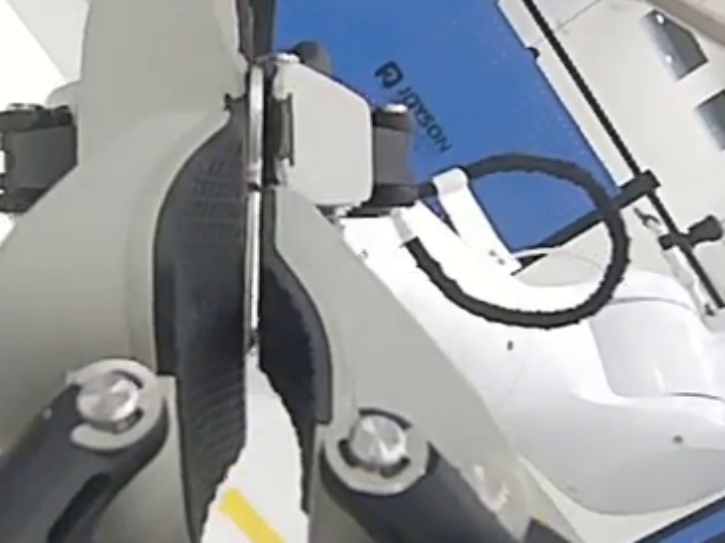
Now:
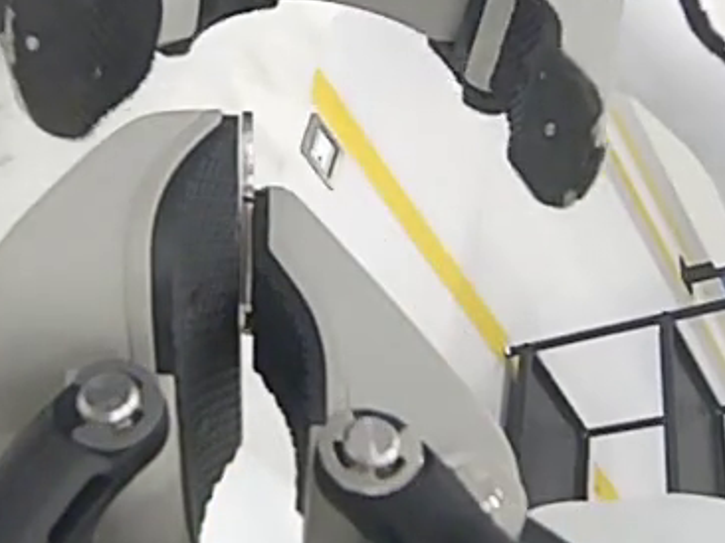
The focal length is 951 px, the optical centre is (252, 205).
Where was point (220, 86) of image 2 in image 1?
hidden
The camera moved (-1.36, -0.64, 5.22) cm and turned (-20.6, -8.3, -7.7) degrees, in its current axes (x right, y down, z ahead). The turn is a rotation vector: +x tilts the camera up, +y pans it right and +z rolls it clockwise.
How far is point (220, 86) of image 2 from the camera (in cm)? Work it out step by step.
Match in image 1: hidden, so can't triangulate
Estimated depth: about 44.4 cm
